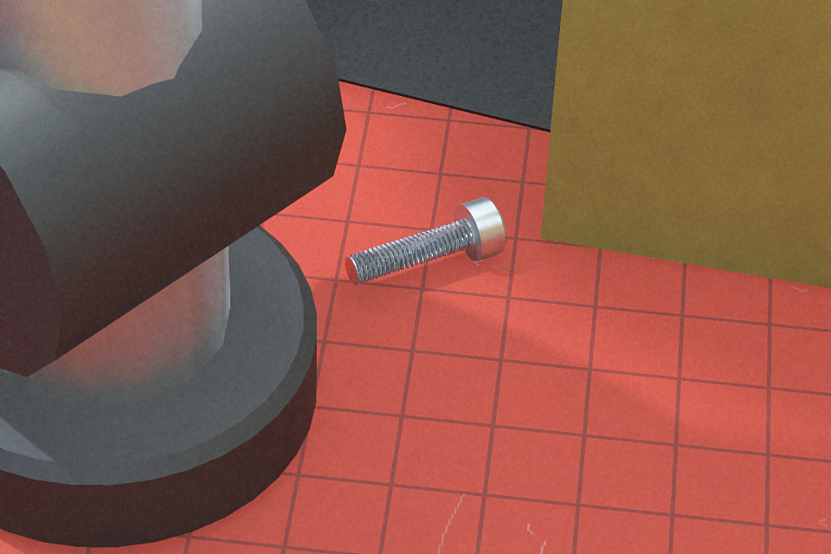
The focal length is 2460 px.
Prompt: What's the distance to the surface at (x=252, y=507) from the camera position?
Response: 28.2 inches

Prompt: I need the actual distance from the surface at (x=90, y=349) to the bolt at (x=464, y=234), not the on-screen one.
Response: 6.0 inches

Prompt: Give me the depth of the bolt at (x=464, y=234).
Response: 30.8 inches

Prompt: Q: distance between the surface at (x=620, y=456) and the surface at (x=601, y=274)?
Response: 3.0 inches

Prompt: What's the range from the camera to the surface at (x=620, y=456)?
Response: 28.9 inches

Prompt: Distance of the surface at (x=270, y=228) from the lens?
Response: 31.5 inches

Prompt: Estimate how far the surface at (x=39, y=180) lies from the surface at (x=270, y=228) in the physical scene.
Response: 7.7 inches

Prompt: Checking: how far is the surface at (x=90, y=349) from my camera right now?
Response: 26.7 inches

